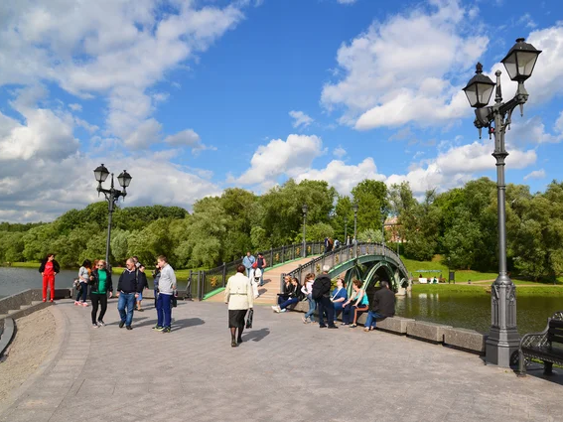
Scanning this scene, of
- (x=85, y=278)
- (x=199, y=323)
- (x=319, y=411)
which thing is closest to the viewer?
(x=319, y=411)

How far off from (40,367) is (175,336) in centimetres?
372

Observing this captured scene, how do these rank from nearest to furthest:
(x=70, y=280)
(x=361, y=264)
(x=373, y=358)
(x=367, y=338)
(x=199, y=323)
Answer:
(x=373, y=358) → (x=367, y=338) → (x=199, y=323) → (x=361, y=264) → (x=70, y=280)

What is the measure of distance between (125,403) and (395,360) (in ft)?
15.6

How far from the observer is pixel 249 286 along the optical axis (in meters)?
9.30

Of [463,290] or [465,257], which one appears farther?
[465,257]

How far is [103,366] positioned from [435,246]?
69.4 metres

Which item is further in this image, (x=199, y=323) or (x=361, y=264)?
(x=361, y=264)

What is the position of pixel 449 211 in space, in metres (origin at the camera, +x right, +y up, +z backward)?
(27.06, -0.01, -73.48)

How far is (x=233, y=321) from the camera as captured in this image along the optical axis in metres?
9.16

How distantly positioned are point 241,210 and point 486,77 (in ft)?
179

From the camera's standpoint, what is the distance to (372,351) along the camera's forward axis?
9025mm

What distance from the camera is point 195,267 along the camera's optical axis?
54.4 m

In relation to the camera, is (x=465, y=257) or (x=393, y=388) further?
(x=465, y=257)

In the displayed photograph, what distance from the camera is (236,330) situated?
32.2 feet

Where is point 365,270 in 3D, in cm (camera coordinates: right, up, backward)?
(770, -544, -4160)

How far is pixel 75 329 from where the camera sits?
35.4 ft

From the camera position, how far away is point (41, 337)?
10.7 m

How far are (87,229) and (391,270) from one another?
54.2m

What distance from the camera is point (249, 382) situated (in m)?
6.42

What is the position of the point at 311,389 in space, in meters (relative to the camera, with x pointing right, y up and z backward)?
(0.40, -2.40, -6.14)

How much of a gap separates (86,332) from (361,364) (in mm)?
6362

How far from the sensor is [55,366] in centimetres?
695
